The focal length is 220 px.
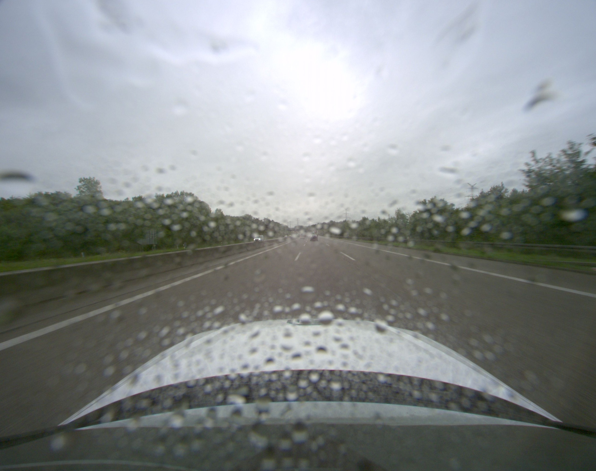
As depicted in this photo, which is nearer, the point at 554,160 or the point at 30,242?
the point at 554,160

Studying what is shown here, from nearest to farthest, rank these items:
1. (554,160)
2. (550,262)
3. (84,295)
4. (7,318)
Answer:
1. (7,318)
2. (84,295)
3. (550,262)
4. (554,160)

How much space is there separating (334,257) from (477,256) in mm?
8273

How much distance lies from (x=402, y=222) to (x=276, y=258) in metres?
28.8

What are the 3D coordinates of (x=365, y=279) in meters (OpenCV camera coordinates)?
(2.13, 1.48, 7.44)

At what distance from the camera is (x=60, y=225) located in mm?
39745

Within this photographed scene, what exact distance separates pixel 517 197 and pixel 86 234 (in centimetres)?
6272

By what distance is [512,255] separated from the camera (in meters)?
11.5

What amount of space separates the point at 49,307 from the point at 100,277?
2146 millimetres

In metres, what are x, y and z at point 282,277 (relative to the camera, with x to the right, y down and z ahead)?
(-0.73, 1.55, 8.16)

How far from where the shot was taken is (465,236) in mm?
20835

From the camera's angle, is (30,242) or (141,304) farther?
(30,242)

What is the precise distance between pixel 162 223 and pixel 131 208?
848 centimetres

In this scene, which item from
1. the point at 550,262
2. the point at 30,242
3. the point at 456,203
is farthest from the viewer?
the point at 30,242

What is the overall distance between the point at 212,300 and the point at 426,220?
27951 millimetres

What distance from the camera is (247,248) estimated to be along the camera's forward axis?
23.1 metres

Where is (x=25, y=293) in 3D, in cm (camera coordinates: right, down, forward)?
(-652, 139, 526)

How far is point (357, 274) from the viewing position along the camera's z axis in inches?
334

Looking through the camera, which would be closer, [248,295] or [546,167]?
[248,295]

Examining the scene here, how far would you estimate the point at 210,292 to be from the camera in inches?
240

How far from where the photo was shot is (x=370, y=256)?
14.9 metres

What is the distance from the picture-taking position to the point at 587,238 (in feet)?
37.9

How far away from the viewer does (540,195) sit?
14051 mm
